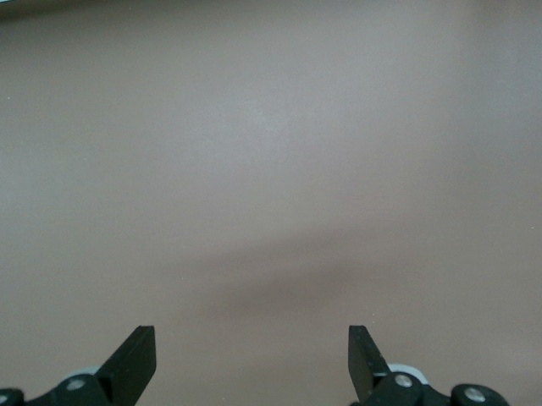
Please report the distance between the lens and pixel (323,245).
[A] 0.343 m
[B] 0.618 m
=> B
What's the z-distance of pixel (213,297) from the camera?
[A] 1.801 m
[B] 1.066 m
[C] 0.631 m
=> C
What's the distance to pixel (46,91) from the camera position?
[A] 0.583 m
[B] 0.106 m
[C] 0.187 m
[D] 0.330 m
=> A
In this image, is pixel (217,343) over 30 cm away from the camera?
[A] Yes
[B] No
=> A
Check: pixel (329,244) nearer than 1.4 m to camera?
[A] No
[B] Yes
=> B
